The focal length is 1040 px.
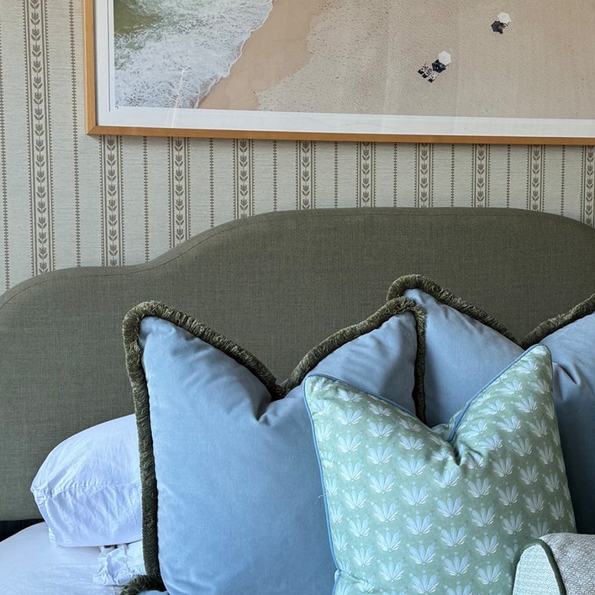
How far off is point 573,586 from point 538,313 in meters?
1.01

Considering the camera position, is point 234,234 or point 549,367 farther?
point 234,234

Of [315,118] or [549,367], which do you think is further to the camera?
[315,118]

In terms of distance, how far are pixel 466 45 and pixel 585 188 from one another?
1.48 feet

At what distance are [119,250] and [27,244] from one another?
182mm

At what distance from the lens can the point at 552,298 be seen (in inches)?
89.8

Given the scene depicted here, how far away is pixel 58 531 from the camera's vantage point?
184cm

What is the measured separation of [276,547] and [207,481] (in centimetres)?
14

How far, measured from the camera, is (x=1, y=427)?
2.02 m

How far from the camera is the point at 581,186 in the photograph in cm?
240

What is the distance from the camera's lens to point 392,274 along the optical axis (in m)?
2.18

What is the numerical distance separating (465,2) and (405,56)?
18 cm

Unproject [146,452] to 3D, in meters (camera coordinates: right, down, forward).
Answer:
(-0.23, 0.24, 1.62)

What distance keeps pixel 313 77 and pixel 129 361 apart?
2.75ft

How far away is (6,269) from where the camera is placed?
6.88 ft

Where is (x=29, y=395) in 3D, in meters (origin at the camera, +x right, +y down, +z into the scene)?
(-0.51, 0.19, 2.02)

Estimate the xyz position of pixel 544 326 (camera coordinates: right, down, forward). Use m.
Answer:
(0.45, 0.05, 1.86)

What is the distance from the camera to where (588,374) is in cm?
172

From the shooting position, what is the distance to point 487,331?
1.76 meters

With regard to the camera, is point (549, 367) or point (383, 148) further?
point (383, 148)

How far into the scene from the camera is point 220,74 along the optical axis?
6.96ft
